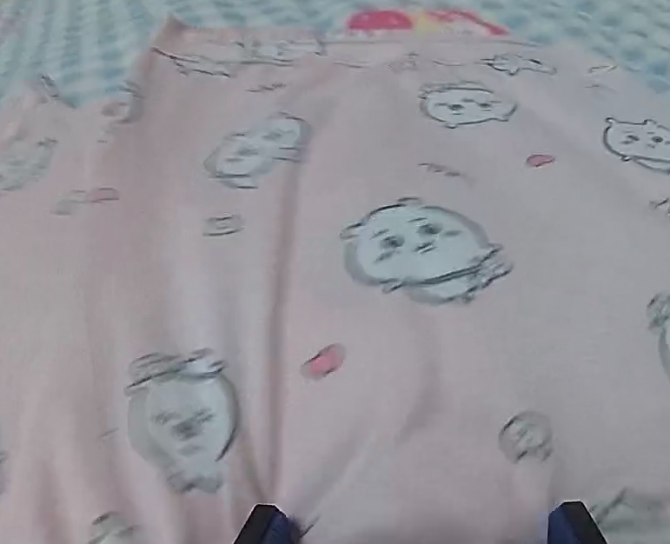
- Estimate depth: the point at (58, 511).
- It's about 10.9 cm away.
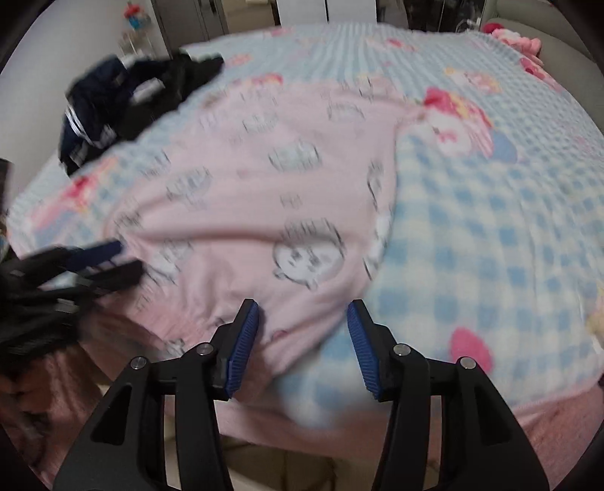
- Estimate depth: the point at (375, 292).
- It's about 11.3 cm away.
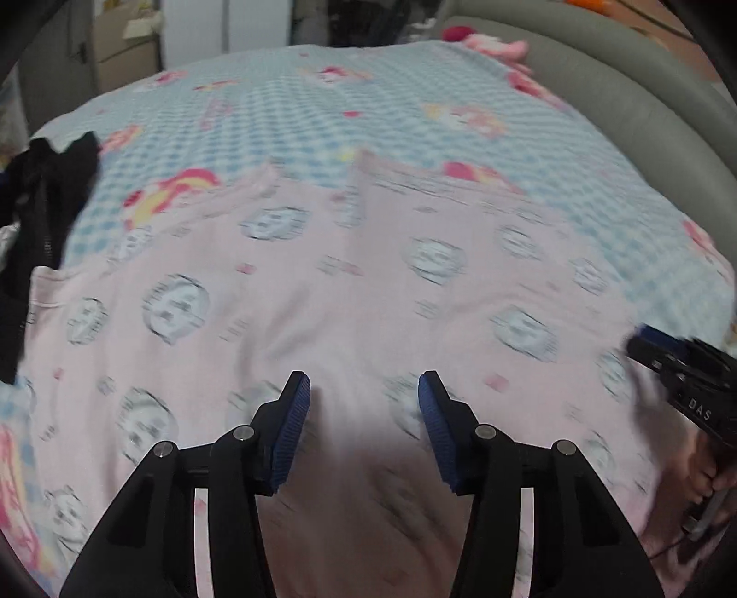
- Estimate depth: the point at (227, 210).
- It's about 19.0 cm away.
